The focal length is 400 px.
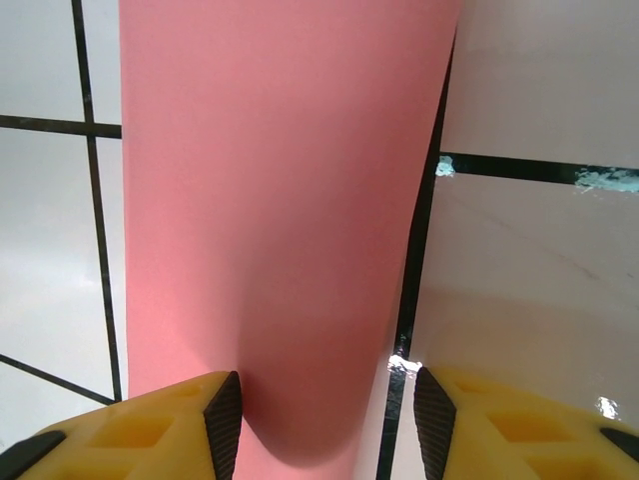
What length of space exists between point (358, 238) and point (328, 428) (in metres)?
0.056

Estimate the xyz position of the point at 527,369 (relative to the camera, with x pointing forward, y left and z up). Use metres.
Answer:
(0.087, -0.046, -0.028)

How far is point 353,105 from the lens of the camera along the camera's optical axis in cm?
8.6

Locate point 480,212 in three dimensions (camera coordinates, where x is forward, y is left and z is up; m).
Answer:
(0.083, -0.034, 0.007)

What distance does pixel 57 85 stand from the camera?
0.118m

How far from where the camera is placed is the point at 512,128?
0.251ft

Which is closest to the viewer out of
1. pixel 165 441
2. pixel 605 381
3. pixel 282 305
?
pixel 165 441

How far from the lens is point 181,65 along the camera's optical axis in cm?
10.0

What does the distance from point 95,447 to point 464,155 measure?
0.278 feet

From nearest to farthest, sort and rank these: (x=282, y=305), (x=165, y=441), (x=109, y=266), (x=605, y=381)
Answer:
(x=165, y=441) < (x=605, y=381) < (x=282, y=305) < (x=109, y=266)

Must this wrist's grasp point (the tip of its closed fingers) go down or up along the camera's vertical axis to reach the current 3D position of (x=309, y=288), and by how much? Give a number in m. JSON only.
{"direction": "up", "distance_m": 0.023}

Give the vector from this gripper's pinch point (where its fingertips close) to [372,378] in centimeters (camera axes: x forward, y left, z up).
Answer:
(0.9, -1.2, 0.0)

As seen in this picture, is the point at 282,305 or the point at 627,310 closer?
the point at 627,310

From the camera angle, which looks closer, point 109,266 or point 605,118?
point 605,118

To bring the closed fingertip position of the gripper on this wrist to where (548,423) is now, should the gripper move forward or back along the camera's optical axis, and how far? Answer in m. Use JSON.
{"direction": "back", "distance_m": 0.027}

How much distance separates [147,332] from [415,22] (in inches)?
4.63

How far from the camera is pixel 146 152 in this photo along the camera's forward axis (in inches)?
4.40

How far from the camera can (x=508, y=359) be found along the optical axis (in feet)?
0.289

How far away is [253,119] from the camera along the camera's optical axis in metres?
0.096

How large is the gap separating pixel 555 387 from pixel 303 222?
68mm

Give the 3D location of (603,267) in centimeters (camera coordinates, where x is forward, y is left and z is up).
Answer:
(7.7, -5.6, -0.5)

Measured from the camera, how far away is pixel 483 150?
79 millimetres

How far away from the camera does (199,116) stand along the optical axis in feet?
0.334

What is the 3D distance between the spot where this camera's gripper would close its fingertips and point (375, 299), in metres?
0.024

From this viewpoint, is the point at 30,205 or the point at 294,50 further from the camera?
the point at 30,205

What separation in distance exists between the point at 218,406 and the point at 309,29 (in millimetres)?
82
